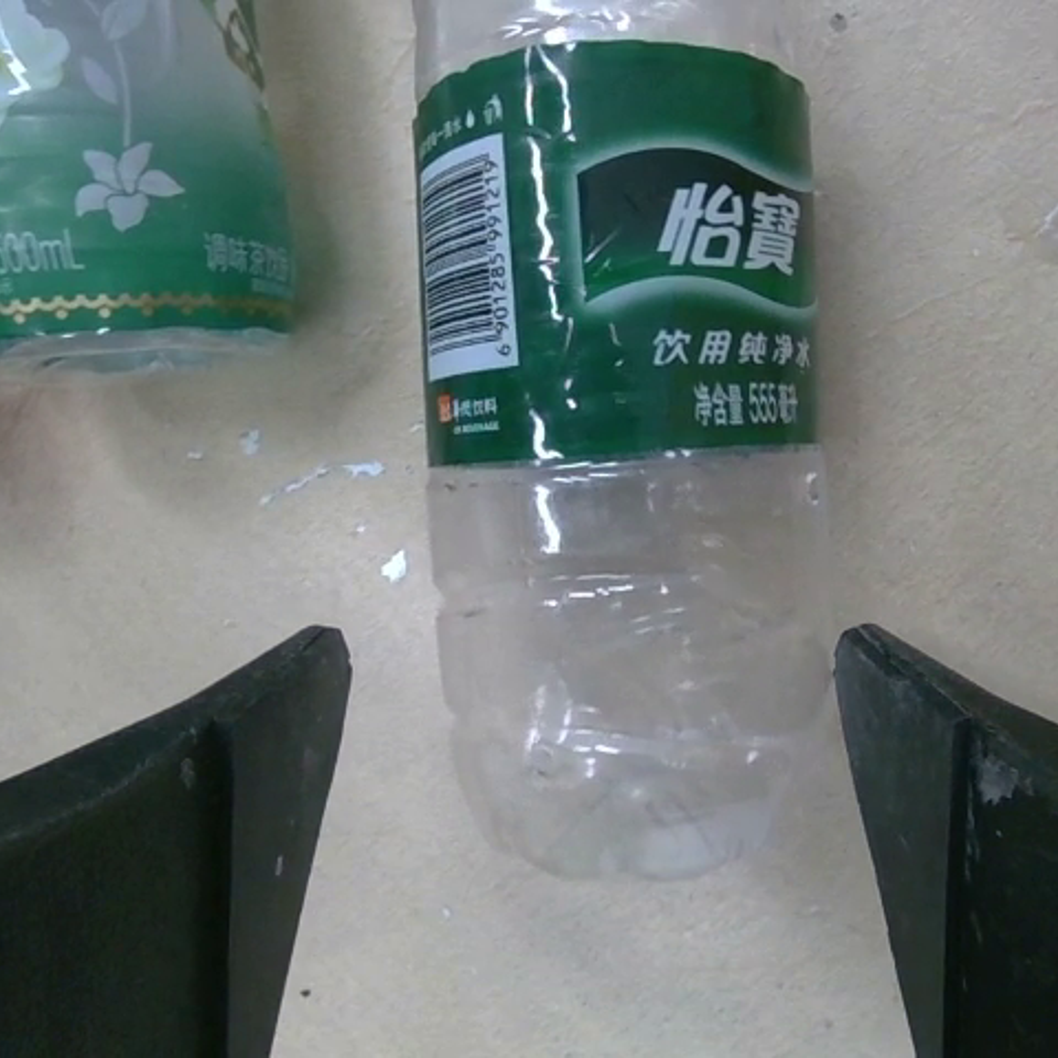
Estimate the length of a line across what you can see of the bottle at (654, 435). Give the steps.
Physical span: about 5.6 cm
Endpoints: (429, 444), (816, 429)
Apparent span = sqrt((816 - 429)^2 + (444 - 429)^2) = 387 px
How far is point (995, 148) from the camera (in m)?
0.170
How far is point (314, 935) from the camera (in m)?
0.221
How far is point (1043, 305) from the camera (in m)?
0.171
